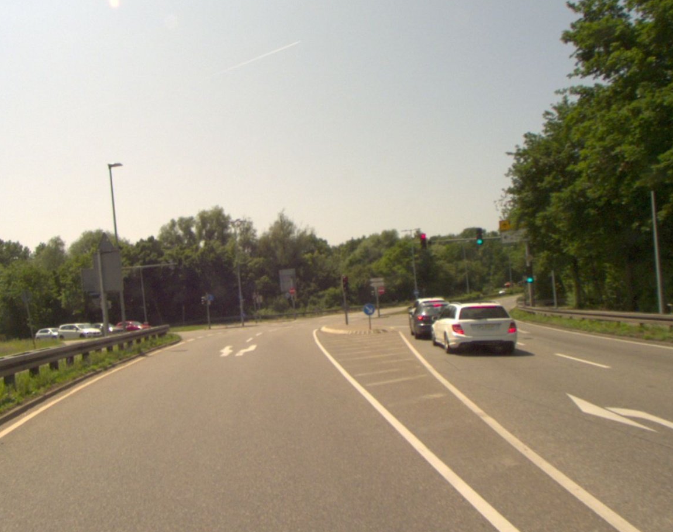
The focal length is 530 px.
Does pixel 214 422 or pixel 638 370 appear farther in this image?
pixel 638 370

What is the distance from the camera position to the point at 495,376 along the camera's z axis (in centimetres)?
1186

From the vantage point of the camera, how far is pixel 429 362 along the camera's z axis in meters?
14.4

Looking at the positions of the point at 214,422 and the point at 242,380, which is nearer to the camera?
the point at 214,422

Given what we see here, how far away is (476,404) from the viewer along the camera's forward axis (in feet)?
28.8

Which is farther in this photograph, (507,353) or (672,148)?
(672,148)

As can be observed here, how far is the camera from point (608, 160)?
22.7 meters

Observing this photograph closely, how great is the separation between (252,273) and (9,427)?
228 feet

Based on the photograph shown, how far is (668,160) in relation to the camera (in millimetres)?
15885

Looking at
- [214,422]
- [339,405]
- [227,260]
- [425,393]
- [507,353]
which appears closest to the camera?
[214,422]

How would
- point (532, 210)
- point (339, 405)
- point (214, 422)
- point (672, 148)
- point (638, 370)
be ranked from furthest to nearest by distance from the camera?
point (532, 210) > point (672, 148) > point (638, 370) > point (339, 405) > point (214, 422)

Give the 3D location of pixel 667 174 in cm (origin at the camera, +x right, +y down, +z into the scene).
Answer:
(886, -242, 1705)

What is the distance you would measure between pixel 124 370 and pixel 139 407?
6588 millimetres

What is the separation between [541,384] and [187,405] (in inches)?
260

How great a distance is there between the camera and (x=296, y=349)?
19.6 metres

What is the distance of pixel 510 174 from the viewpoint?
31.0 meters

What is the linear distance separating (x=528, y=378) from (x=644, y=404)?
9.20 feet

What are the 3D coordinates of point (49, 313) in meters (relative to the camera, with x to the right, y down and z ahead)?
(-41.23, 6.64, 69.31)

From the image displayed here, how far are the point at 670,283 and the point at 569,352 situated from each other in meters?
12.3

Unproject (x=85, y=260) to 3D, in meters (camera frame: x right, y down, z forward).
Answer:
(-34.22, -0.83, 66.95)

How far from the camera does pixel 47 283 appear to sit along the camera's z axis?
229 ft

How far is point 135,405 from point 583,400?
287 inches

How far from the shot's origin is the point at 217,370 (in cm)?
1368
